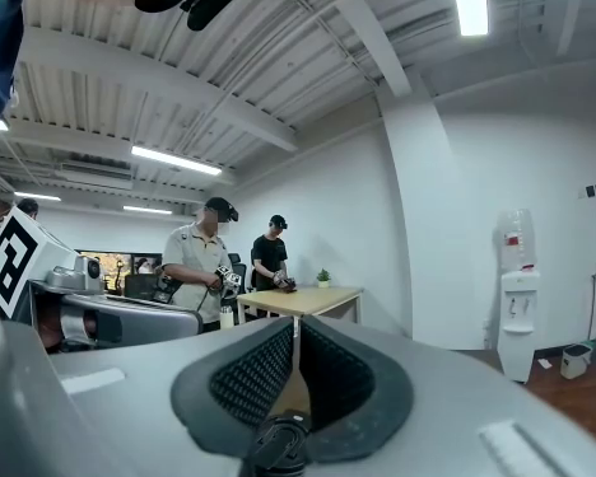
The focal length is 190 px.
distance from the surface at (383,197) to the surface at (319,162) is roughly 95 cm
The depth at the surface at (266,209) is 290 cm.
The surface at (208,88) is at a depth of 141 cm.
The surface at (236,193) sits 350 cm from the camera.
Of the surface at (247,188) and the surface at (383,197), the more remote from the camera is the surface at (247,188).
Seen from the camera, the surface at (353,124) lies at a depth of 187 cm.
The z-distance from the camera to the surface at (319,162) is 227 cm.
